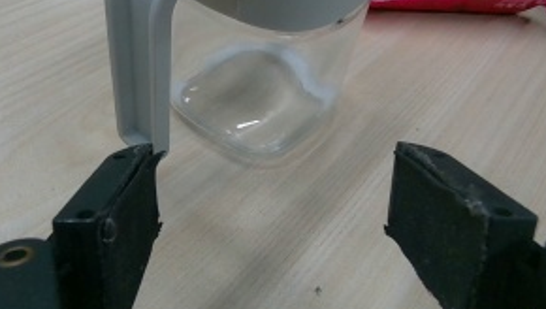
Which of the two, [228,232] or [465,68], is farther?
[465,68]

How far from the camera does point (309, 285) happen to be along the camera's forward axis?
0.15 m

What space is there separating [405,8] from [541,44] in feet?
0.31

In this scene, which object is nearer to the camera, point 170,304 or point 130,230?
point 130,230

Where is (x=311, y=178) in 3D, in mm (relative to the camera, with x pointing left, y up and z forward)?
(-16, -10, 179)

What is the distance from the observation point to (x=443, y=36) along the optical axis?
27.8cm

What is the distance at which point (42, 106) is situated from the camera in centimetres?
18.9

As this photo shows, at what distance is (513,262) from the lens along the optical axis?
0.07 m

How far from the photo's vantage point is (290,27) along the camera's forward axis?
0.13m

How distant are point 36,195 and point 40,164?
16 millimetres

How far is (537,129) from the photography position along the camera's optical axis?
226 millimetres

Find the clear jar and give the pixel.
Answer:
(258,57)

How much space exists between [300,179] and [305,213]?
0.057ft

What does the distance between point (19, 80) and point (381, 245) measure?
190 mm

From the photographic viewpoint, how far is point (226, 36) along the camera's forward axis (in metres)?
0.24

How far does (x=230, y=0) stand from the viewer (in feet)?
0.42

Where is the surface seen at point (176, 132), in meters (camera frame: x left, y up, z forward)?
(0.045, 0.010, 0.186)

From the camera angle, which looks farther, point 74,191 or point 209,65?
point 209,65
